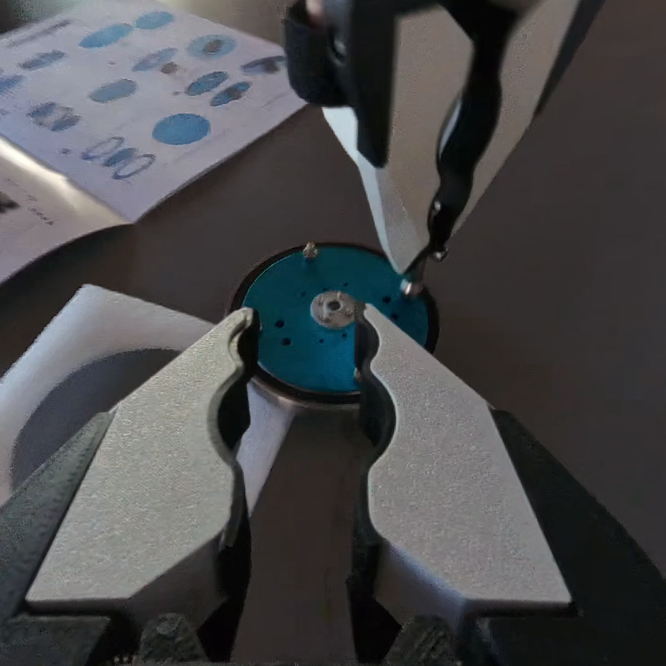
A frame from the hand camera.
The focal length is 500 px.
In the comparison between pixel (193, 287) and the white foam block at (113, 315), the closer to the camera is the white foam block at (113, 315).
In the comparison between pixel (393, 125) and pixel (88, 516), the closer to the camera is pixel (88, 516).
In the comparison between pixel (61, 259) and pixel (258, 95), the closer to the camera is pixel (61, 259).
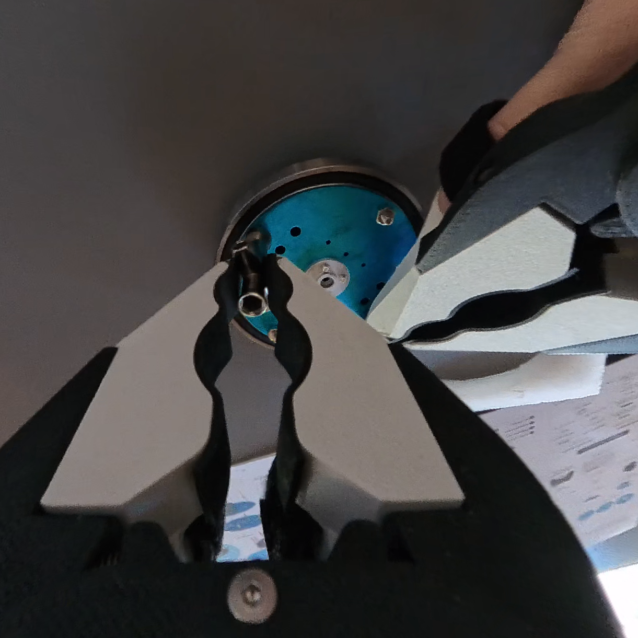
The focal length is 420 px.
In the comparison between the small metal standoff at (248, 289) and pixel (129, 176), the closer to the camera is the small metal standoff at (248, 289).
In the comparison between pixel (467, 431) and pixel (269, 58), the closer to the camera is pixel (467, 431).
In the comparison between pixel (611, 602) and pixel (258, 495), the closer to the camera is pixel (258, 495).
